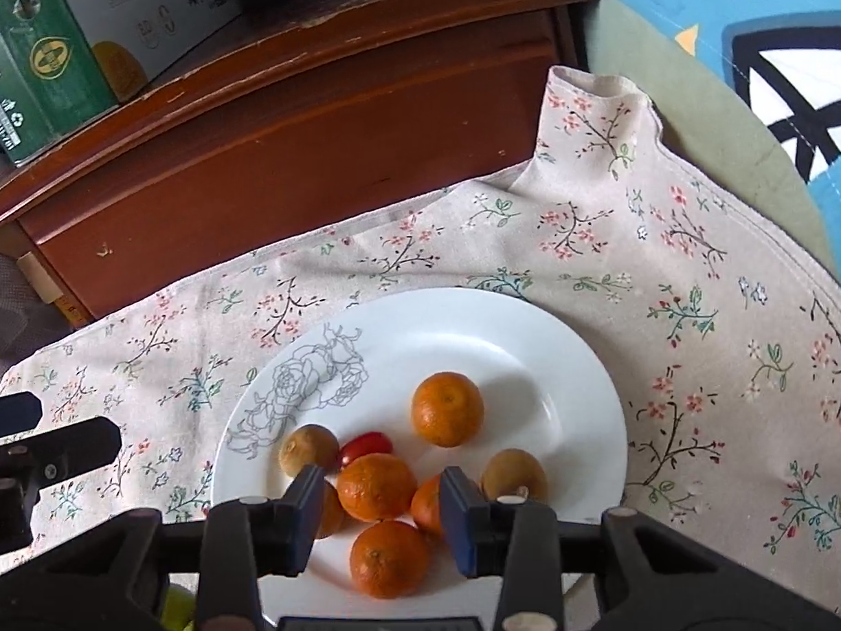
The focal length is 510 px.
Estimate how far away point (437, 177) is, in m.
0.355
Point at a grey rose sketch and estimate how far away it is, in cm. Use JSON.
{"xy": [302, 383], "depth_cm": 28.9}
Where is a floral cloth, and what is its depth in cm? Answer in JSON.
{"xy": [783, 434], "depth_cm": 17.6}
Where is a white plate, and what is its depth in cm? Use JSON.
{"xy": [352, 374], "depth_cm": 28.9}
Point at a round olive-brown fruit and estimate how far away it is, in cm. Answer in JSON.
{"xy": [306, 446], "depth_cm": 23.5}
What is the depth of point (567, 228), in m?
0.318
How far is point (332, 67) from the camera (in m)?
0.286
